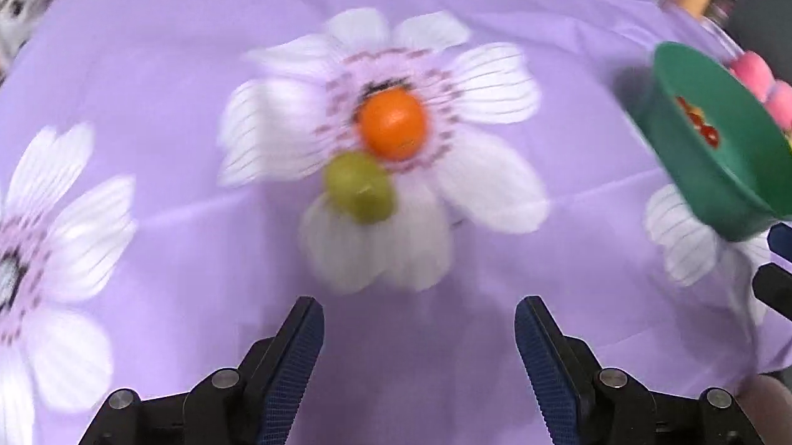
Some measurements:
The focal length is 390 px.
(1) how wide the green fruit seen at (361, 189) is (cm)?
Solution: Approximately 3.7 cm.
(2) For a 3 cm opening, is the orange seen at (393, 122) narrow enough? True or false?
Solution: false
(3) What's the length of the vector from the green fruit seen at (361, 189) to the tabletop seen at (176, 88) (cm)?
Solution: About 17.6 cm, straight-line.
